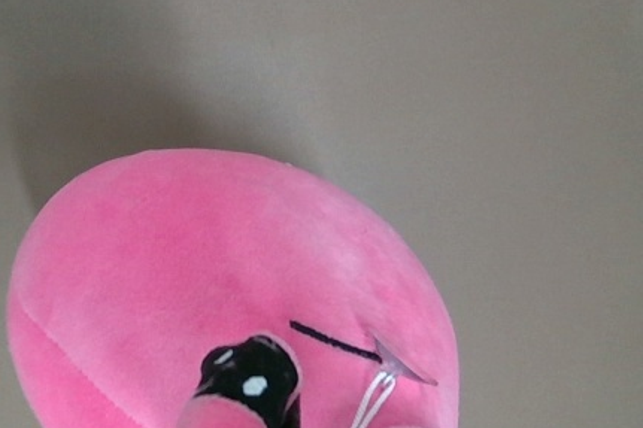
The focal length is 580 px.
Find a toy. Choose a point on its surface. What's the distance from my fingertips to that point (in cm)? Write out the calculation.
Where the fingertips would meet: pixel (250, 421), depth ~ 16.4 cm
Toy: pixel (170, 257), depth ~ 20.1 cm
Forward = object depth - fingertip depth = 20.1 - 16.4 = 3.7 cm
Right of the fingertips ~ -3.0 cm
Down from the fingertips ~ -4.4 cm
Straight-line distance = sqrt(forward**2 + right**2 + down**2) = sqrt(3.7**2 + (-3.0)**2 + (-4.4)**2) = 6.5 cm
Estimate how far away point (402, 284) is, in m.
0.20
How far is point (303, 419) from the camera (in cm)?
16.4
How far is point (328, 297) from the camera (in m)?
0.19
